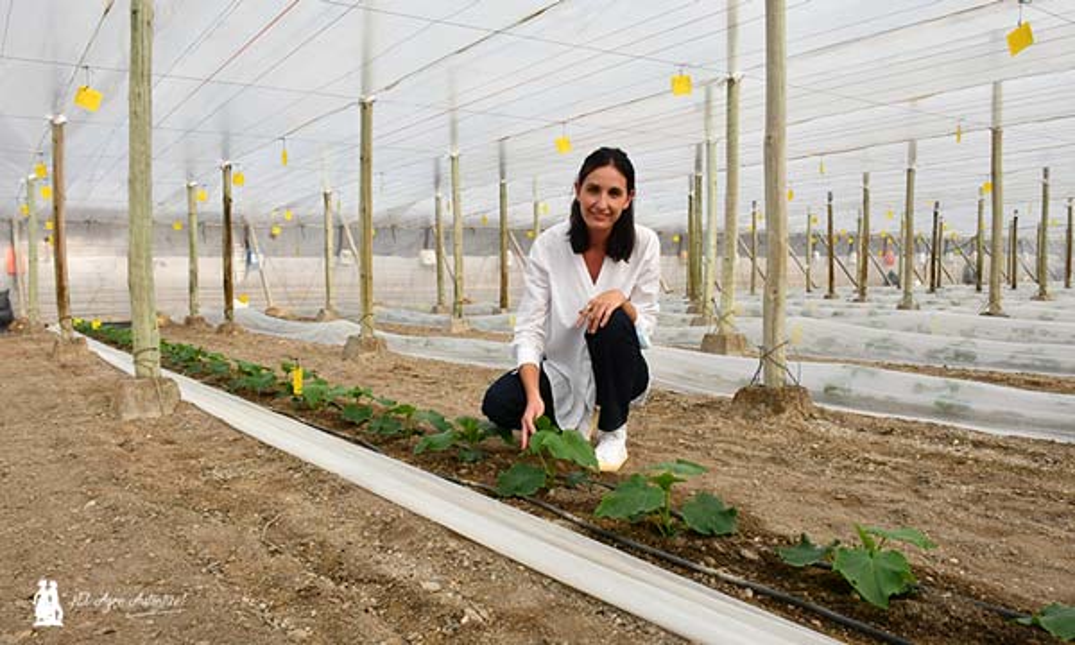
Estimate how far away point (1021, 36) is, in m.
3.80
